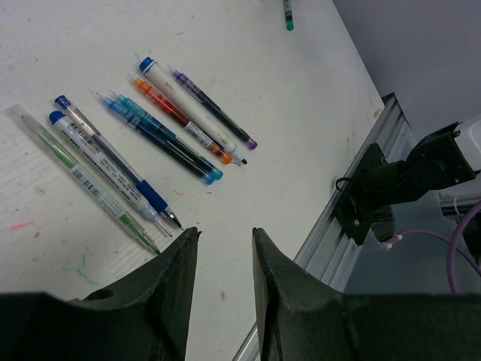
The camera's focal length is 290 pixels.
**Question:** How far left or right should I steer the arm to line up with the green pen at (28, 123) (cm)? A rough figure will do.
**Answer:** Left: 14 centimetres.

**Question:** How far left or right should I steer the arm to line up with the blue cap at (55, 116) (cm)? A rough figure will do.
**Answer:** Left: 12 centimetres.

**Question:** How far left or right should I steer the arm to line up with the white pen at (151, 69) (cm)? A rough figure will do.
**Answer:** Left: 7 centimetres.

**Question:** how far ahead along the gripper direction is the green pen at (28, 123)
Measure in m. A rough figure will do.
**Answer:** Roughly 0.08 metres.

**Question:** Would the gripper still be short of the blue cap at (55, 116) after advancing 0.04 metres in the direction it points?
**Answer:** Yes.

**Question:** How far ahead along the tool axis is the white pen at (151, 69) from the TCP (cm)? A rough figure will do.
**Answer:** Roughly 16 centimetres.

